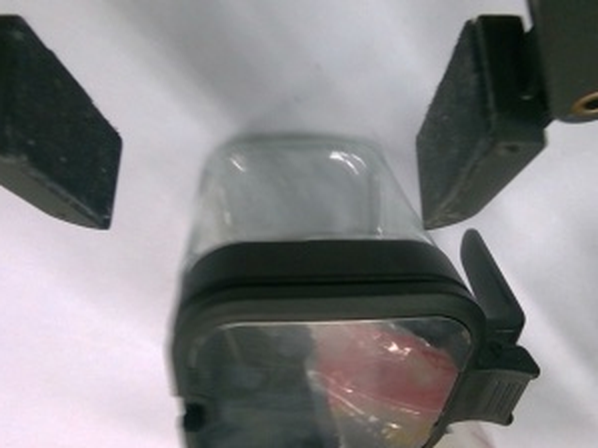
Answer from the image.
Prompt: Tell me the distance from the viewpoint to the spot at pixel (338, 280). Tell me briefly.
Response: Its depth is about 97 millimetres.

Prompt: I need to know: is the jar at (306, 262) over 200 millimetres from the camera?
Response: no

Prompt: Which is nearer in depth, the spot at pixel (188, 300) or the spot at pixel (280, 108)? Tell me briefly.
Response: Going with the spot at pixel (188, 300).

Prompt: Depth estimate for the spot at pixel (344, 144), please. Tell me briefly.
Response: Somewhere near 162 millimetres.

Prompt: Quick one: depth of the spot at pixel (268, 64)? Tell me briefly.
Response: The camera is 142 millimetres from the spot at pixel (268, 64).

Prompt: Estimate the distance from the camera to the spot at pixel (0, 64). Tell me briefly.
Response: Depth: 70 millimetres.

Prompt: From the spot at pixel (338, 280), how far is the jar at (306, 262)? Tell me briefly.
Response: Close to 8 millimetres.

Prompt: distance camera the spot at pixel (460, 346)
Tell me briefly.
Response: I'd estimate 105 millimetres.

